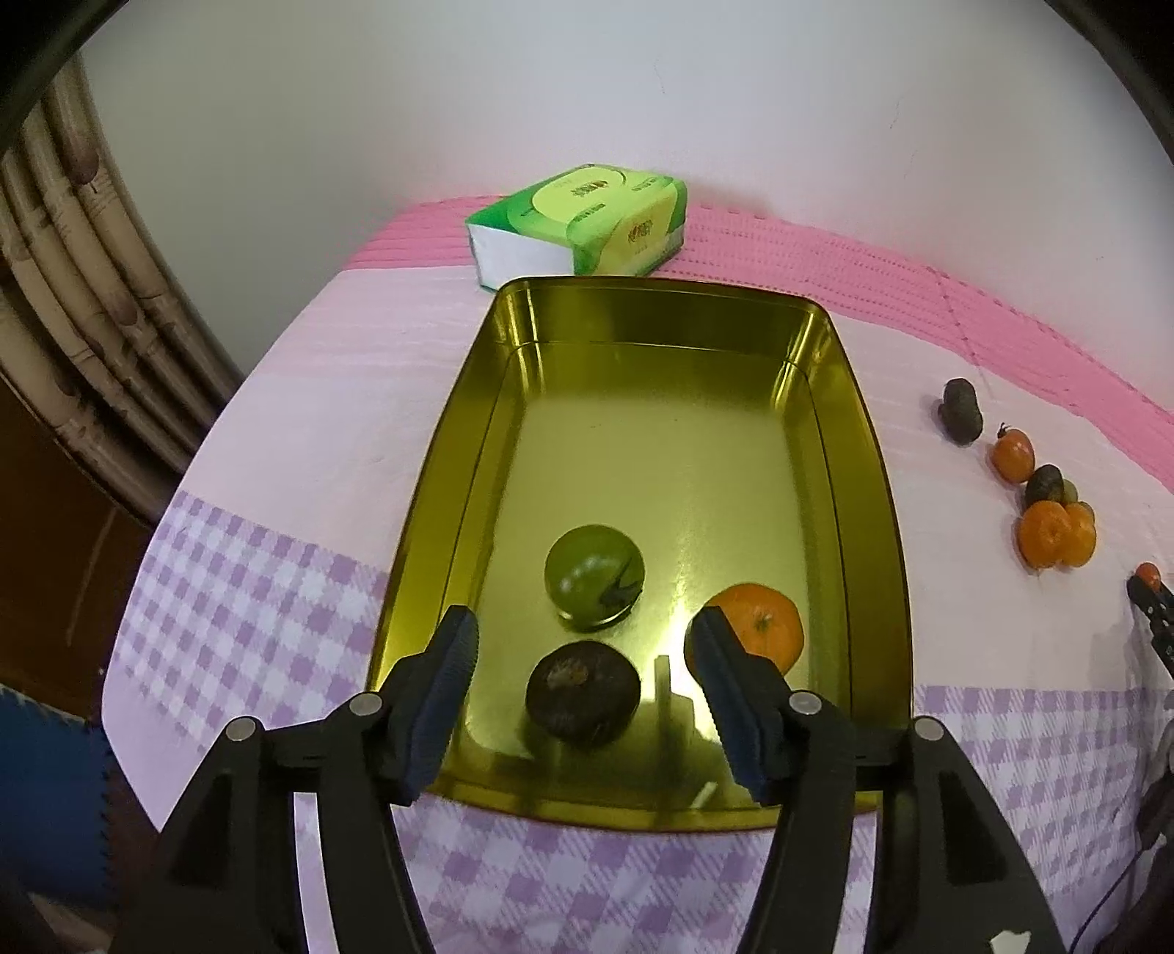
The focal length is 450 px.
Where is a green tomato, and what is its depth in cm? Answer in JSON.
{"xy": [593, 577], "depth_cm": 15.6}
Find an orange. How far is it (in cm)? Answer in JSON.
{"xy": [764, 628], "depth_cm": 14.1}
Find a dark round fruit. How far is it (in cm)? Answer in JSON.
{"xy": [582, 690], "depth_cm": 13.9}
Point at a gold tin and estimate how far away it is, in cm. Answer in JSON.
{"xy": [866, 470], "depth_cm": 16.2}
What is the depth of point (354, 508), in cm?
21.3
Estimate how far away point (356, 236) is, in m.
0.47
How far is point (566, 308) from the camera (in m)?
0.24
